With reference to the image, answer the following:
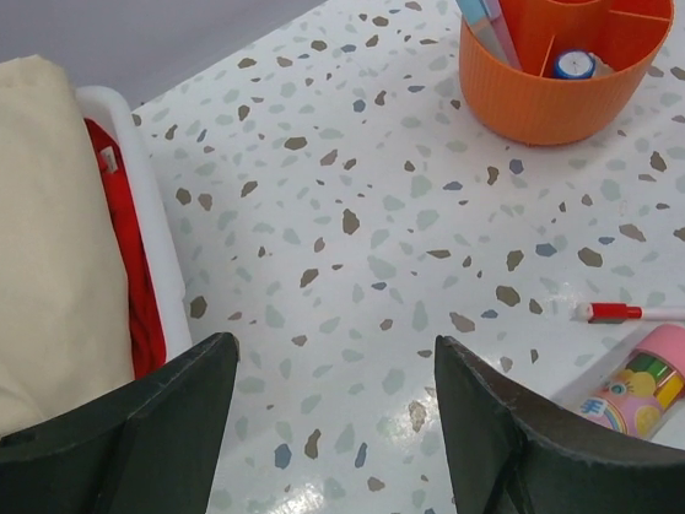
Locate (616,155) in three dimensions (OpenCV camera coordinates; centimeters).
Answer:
(23.1, -8.6, 39.3)

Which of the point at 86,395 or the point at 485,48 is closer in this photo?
the point at 86,395

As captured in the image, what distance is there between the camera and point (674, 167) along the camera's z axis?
1.247ft

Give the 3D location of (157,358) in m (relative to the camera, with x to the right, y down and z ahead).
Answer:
(-0.113, 0.062, 0.295)

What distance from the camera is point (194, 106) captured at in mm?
489

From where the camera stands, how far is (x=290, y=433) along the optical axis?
33.0 centimetres

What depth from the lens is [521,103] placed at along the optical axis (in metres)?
0.353

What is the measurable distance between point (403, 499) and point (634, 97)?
0.390 m

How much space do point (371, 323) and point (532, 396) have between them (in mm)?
266

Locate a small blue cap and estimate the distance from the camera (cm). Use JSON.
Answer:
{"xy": [573, 64], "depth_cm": 33.0}

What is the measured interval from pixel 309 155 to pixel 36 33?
0.267 m

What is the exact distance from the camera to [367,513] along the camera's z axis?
0.300 metres

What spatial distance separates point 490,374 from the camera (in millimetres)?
106

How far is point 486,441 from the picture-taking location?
0.089 meters

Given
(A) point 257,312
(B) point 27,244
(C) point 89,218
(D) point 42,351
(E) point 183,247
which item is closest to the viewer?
(D) point 42,351

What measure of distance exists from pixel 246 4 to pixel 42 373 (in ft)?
1.465

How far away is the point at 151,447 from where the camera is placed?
0.088 meters

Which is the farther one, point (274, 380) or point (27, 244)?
point (274, 380)
